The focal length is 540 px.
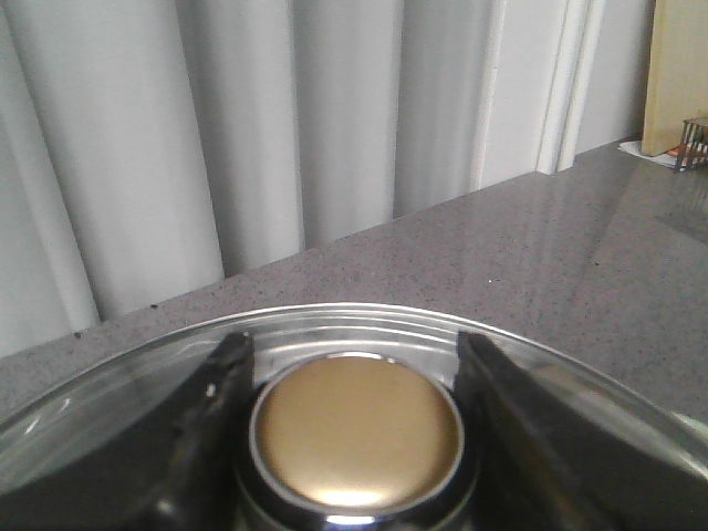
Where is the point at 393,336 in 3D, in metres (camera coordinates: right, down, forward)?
(0.015, 0.037, 0.217)

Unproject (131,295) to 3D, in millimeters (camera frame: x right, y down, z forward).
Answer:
(-200, 47, 491)

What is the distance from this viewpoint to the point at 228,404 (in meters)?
0.09

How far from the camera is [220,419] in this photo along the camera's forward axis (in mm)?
83

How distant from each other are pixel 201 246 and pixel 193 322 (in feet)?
0.26

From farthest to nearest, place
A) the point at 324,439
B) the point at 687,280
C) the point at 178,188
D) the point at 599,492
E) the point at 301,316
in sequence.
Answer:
the point at 687,280, the point at 178,188, the point at 301,316, the point at 324,439, the point at 599,492

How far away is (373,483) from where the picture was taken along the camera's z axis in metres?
0.08

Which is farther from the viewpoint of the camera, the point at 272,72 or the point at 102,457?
the point at 272,72

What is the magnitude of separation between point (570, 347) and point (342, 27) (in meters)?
0.35

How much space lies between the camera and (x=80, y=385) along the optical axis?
0.599ft

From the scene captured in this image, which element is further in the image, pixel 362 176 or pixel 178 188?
pixel 362 176

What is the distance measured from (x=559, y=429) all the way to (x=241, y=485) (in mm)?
50

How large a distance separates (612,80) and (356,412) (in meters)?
0.88

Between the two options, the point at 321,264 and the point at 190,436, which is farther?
the point at 321,264

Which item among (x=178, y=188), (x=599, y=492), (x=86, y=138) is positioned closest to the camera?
(x=599, y=492)

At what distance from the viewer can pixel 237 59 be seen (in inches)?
18.56

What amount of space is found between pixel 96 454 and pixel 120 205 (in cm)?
42.0

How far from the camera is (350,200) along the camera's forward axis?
62.9cm

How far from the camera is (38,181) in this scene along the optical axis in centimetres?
40.4

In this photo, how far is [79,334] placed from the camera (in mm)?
438

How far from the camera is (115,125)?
1.387 ft

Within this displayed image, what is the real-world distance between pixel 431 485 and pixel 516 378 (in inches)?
0.88

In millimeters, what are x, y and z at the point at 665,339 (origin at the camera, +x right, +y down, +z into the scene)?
(255, 79, 453)
